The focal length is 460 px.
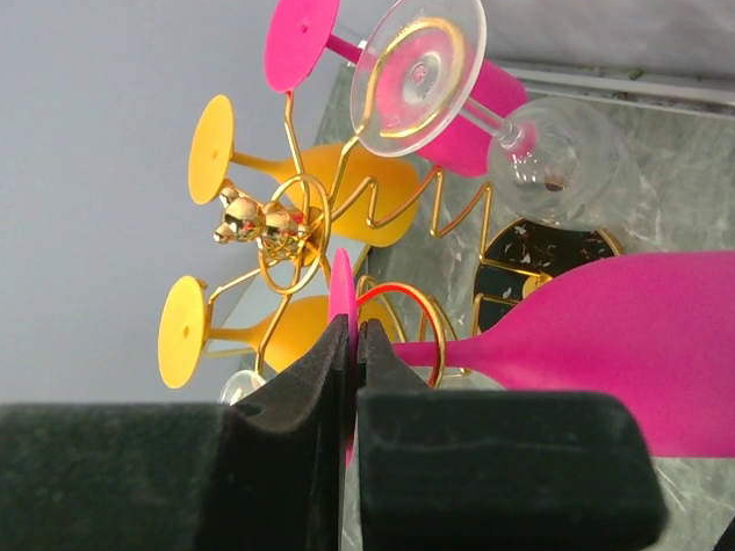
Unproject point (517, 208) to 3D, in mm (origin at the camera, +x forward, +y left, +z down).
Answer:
(266, -88, -40)

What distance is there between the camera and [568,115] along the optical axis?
23.2 cm

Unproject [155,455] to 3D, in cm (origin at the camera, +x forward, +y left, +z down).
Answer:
(3.2, 1.5, 1.3)

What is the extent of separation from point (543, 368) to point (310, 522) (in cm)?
11.8

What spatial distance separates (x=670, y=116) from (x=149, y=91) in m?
0.604

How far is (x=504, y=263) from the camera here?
17.95 inches

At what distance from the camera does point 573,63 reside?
19.09 inches

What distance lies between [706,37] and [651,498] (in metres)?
0.437

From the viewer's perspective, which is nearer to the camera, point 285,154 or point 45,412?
point 45,412

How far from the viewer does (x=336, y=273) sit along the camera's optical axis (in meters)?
0.167

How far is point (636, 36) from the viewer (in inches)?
15.00

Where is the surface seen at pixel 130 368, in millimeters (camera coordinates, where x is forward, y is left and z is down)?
(769, 396, 155)

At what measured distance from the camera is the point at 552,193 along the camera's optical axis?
0.245 m

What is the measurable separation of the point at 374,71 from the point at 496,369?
0.441 ft

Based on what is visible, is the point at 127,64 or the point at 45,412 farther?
the point at 127,64

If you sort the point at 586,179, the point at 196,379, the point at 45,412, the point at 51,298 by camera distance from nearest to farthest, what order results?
the point at 45,412, the point at 586,179, the point at 51,298, the point at 196,379

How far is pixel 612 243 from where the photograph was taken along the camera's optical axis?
0.384 meters

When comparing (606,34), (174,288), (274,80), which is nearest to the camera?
(274,80)

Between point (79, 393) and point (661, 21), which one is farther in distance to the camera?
point (79, 393)

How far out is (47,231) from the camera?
612 mm

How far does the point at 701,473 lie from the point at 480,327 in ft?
0.698

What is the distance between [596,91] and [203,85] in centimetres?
50.6

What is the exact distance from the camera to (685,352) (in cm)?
14.4
